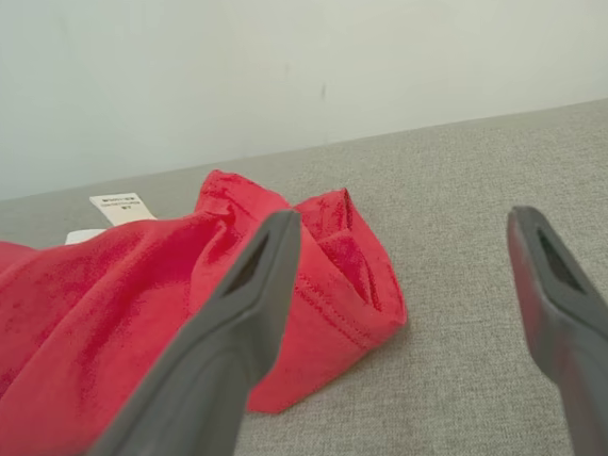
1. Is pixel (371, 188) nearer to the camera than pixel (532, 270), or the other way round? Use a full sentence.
The nearer to the camera, of pixel (532, 270) and pixel (371, 188), is pixel (532, 270).
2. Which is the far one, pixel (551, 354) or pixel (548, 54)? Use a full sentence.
In terms of distance to the camera, between pixel (551, 354) and pixel (548, 54) the larger belongs to pixel (548, 54).
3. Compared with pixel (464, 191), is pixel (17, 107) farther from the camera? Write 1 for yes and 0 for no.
1
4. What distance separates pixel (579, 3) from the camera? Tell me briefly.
Pixel (579, 3) has a depth from the camera of 48.2 cm.
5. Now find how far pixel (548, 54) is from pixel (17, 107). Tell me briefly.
Going straight from pixel (17, 107) to pixel (548, 54) covers 62.9 cm.
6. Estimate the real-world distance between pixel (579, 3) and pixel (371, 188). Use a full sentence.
The segment joining pixel (579, 3) and pixel (371, 188) has a length of 33.6 cm.
